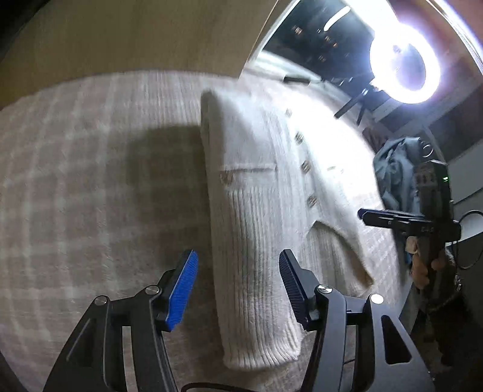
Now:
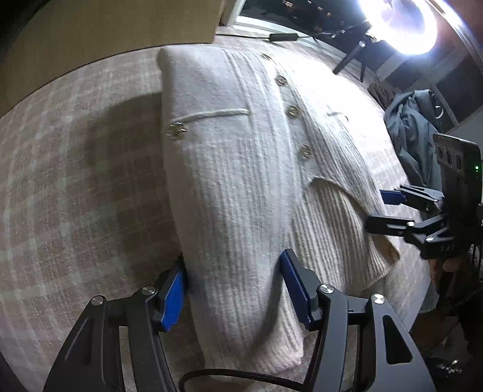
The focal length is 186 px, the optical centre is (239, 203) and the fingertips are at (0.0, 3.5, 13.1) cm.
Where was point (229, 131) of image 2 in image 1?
[262, 182]
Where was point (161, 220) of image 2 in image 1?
[198, 243]
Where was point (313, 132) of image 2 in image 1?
[318, 184]
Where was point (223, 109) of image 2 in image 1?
[259, 163]
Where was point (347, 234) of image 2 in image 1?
[332, 264]
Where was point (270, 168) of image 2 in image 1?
[287, 211]
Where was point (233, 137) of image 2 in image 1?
[265, 186]
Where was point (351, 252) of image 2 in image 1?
[334, 278]
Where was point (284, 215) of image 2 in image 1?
[294, 247]
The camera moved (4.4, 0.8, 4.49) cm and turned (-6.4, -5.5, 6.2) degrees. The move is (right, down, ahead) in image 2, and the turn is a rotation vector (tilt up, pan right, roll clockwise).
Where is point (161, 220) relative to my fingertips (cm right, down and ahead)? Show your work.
Same point in image 1: (198, 243)
Lens distortion: small
With the camera's turn undone = (198, 243) rotated by (6.4, 5.5, -6.2) degrees = (220, 224)
Shift in x = 220 − 161 = 59 px
Pixels from centre = 220 − 239 = -19 px
Depth = (focal length × move right − pixels from centre × move ahead) / shift = (186 × 4.4 − (-19) × 4.49) / 59 = (818.4 − (-85.31)) / 59 = 903.71 / 59 = 15.3 cm
Right of the camera ≈ -6.9 cm
Down from the camera ≈ 1.5 cm
Offset = (right, down, depth) − fingertips = (-6.9, 1.5, 15.3) − (0.0, 3.5, 13.1) = (-6.9, -2.0, 2.2) cm
Is that point where the fingertips would close? no
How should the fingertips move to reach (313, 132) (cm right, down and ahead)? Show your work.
Same point in image 1: (318, 184)
Lens distortion: large, but it mostly cancels out here
With the camera's turn undone = (318, 184) rotated by (6.4, 5.5, -6.2) degrees = (338, 151)
Shift in x = 338 − 313 = 25 px
Pixels from centre = 338 − 239 = 99 px
Depth = (focal length × move right − pixels from centre × move ahead) / shift = (186 × 4.4 − 99 × 4.49) / 25 = (818.4 − 444.51) / 25 = 373.89 / 25 = 15.0 cm
Right of the camera ≈ 6.6 cm
Down from the camera ≈ -6.4 cm
Offset = (right, down, depth) − fingertips = (6.6, -6.4, 15.0) − (0.0, 3.5, 13.1) = (6.6, -9.9, 1.9) cm
Is that point where the fingertips would close? no
